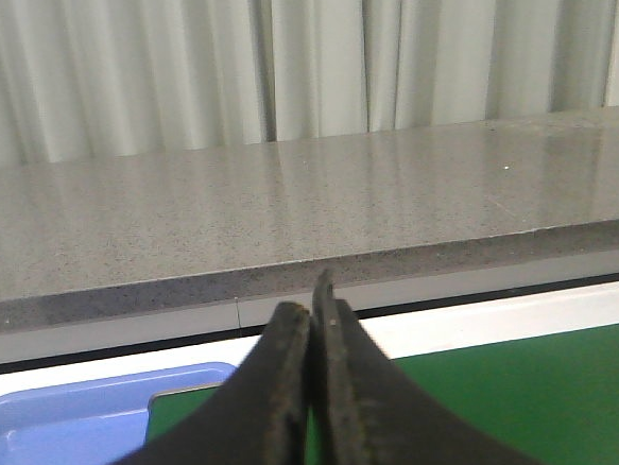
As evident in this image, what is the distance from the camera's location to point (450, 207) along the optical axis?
72.4cm

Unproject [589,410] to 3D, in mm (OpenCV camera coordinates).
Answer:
(211, 134, 400)

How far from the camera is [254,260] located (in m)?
0.627

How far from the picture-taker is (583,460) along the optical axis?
363mm

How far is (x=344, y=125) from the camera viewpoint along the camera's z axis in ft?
3.882

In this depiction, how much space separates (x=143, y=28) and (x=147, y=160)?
0.879 feet

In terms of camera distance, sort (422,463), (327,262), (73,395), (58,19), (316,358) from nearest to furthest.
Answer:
1. (422,463)
2. (316,358)
3. (73,395)
4. (327,262)
5. (58,19)

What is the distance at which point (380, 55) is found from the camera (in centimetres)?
113.0

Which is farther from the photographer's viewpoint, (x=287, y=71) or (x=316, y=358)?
(x=287, y=71)

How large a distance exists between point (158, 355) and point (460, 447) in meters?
0.605

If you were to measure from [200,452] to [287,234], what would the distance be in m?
0.627

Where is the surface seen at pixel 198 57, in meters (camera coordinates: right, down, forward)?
(-0.230, -0.360, 1.066)

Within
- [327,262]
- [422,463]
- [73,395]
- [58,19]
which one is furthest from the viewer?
[58,19]

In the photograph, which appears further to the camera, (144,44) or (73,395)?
(144,44)

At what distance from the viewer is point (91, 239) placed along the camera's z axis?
2.381 ft

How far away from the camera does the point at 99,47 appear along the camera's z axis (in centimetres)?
102.6

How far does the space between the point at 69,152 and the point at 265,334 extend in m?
1.152

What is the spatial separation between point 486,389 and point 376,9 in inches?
35.03

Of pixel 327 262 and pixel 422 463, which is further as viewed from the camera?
pixel 327 262

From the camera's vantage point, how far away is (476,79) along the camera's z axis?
1.188 metres

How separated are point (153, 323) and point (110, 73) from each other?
0.630 metres

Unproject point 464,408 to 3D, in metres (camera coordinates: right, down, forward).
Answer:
(0.123, 0.139, 0.421)

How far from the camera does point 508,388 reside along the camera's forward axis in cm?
43.2
